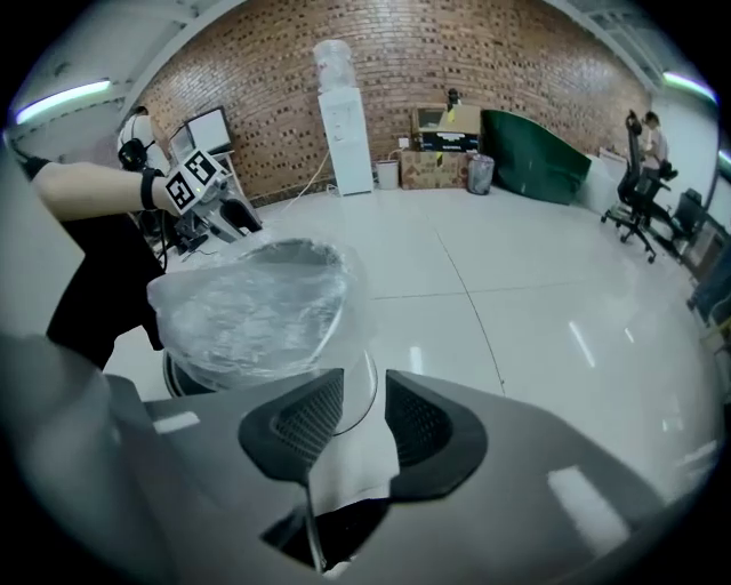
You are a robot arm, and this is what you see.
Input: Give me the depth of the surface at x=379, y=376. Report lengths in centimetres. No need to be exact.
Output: 37 cm
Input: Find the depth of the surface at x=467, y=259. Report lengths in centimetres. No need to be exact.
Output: 61 cm
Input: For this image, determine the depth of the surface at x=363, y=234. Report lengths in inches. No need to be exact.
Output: 33 in
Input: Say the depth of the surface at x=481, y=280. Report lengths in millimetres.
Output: 529 mm
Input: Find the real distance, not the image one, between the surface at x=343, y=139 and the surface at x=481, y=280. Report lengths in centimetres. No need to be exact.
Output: 136 cm
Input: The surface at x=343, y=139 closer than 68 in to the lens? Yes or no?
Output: yes
